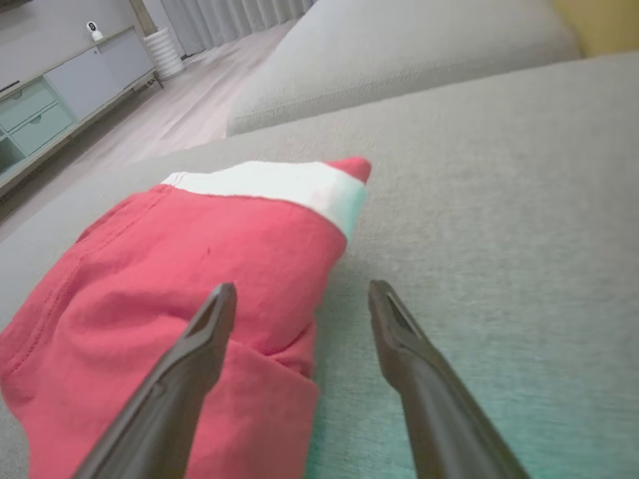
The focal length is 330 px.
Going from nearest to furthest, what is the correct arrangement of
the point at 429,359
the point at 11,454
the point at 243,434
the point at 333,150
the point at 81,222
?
the point at 429,359, the point at 243,434, the point at 11,454, the point at 333,150, the point at 81,222

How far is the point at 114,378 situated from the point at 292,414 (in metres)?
0.070

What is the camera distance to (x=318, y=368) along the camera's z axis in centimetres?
13.9

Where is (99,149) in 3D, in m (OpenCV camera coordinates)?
(-1.428, -0.589, 2.072)

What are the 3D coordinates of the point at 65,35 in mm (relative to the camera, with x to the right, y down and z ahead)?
(-1921, -1554, 2408)

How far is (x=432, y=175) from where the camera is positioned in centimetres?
20.7

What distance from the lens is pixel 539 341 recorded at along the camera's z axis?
0.401 feet

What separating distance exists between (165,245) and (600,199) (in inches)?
8.08

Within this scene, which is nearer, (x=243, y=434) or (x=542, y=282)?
(x=243, y=434)

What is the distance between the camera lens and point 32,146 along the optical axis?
183.9 cm

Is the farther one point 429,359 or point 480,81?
point 480,81

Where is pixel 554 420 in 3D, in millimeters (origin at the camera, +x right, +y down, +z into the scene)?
(76, 59, 104)

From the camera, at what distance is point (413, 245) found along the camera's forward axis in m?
0.172

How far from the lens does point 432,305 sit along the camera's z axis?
0.145 metres

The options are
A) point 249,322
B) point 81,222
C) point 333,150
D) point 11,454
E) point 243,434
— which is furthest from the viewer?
point 81,222

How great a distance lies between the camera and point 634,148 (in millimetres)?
176

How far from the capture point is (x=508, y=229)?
0.161 metres

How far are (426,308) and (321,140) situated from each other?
199 mm

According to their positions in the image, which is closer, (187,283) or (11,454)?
(187,283)

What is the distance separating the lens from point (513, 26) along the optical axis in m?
0.474

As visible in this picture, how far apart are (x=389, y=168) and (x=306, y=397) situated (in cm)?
16.2

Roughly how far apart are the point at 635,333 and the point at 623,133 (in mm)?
130

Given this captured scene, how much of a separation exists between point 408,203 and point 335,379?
110mm
